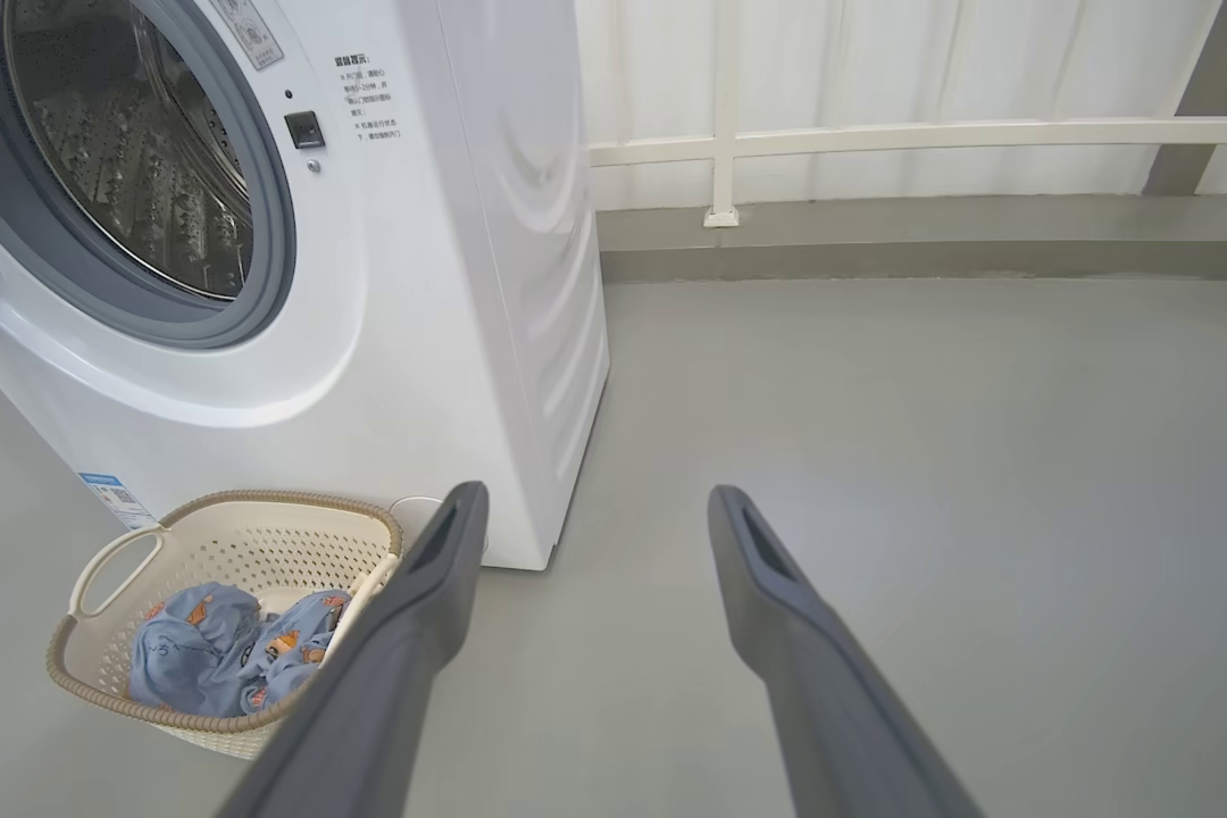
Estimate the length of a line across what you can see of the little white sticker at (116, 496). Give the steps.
Real size ≈ 8.5 cm
Opposite edges: (95, 474), (144, 526)
Size in the image = √((144 - 95)² + (526 - 474)²) = 71 px
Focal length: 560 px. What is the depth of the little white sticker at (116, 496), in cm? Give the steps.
Distance = focal length · real size / size in the image = 560 · 8.5 / 71 = 67.0 cm
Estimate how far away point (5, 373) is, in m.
0.555
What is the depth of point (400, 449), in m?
0.503
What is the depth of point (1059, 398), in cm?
71.6
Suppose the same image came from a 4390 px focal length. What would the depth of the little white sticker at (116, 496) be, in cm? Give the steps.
Distance = focal length · real size / size in the image = 4390 · 8.5 / 71 = 525.6 cm
